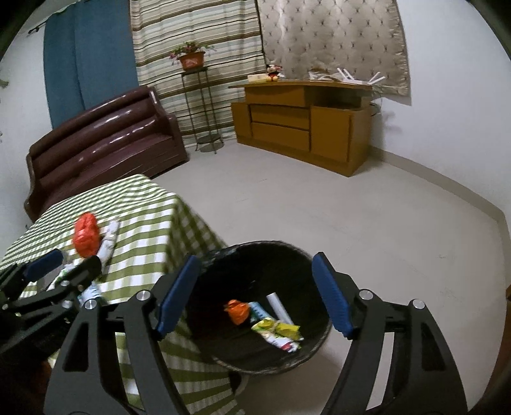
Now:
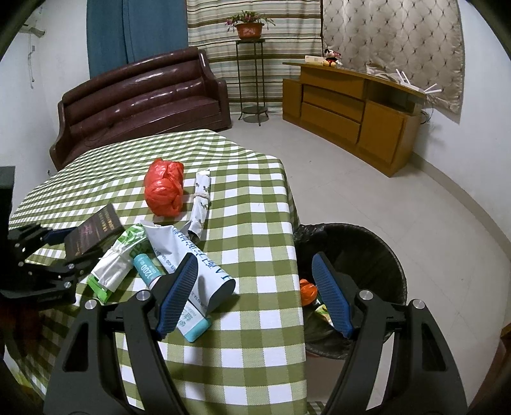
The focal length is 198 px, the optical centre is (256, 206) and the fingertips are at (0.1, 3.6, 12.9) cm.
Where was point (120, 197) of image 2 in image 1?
[67, 246]
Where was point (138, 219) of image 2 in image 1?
[75, 262]
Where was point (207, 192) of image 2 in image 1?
[114, 235]
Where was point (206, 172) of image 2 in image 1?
[118, 218]
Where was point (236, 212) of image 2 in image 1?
[129, 249]
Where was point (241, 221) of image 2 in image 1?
[129, 256]
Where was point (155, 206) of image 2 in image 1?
[79, 250]
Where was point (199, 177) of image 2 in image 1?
[111, 223]
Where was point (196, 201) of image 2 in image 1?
[103, 244]
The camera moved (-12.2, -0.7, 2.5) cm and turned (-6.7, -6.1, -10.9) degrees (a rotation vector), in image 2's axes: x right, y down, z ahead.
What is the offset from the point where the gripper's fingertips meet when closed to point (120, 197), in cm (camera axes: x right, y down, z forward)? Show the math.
Match in image 1: (67, 246)
Lens distortion: too large to triangulate
Depth by eye ≈ 23.9 cm
Right of the camera ≈ -19.8 cm
Down from the camera ≈ -1.3 cm
Offset = (right, down, depth) − fingertips = (-19.8, -1.3, 23.9) − (0.1, 3.6, 12.9) = (-19.9, -4.9, 11.0) cm
Between the fingers? no
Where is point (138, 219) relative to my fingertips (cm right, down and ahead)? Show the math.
Match in image 1: (75, 262)
Lens distortion: too large to triangulate
Depth by eye ≈ 20.7 cm
Right of the camera ≈ -14.2 cm
Down from the camera ≈ 1.6 cm
Offset = (right, down, depth) − fingertips = (-14.2, 1.6, 20.7) − (0.1, 3.6, 12.9) = (-14.3, -2.0, 7.8) cm
Between the fingers? no
